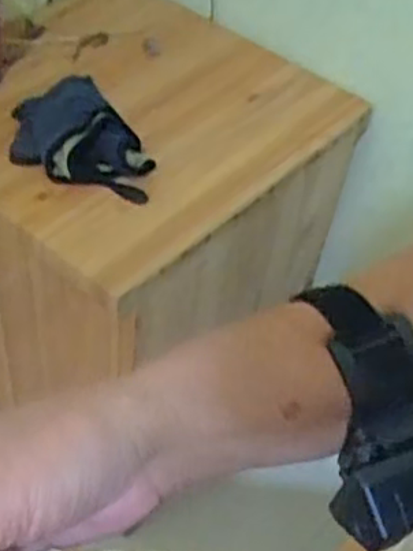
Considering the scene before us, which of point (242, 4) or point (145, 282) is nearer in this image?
point (145, 282)

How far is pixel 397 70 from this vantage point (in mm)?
850

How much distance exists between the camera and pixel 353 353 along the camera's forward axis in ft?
1.052

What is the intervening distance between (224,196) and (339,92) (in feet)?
0.716

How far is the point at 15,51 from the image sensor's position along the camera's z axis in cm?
92.6

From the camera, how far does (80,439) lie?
278 mm

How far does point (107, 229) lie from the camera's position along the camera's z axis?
738 mm

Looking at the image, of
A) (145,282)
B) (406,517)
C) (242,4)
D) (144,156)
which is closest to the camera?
(406,517)

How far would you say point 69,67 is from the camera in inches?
35.99

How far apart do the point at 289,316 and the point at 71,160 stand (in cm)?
47.9

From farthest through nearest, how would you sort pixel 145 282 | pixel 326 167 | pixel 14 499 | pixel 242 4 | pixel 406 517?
pixel 242 4 > pixel 326 167 > pixel 145 282 > pixel 406 517 > pixel 14 499

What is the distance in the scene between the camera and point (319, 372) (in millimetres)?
313

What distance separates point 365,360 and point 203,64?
25.89 inches

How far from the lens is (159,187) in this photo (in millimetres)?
777

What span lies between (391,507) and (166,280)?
446mm

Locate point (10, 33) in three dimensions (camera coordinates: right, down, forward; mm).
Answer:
(-228, -276, 932)

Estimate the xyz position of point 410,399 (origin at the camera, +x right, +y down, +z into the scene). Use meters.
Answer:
(0.085, 0.052, 0.331)

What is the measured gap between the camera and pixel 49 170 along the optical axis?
77.1cm

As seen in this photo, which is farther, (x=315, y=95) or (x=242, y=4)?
(x=242, y=4)

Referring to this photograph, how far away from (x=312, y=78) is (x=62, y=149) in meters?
0.319

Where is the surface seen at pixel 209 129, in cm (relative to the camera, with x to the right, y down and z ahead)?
(0.2, -14.8, 83.8)

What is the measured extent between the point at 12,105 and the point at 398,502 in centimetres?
67.5

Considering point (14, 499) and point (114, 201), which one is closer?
point (14, 499)
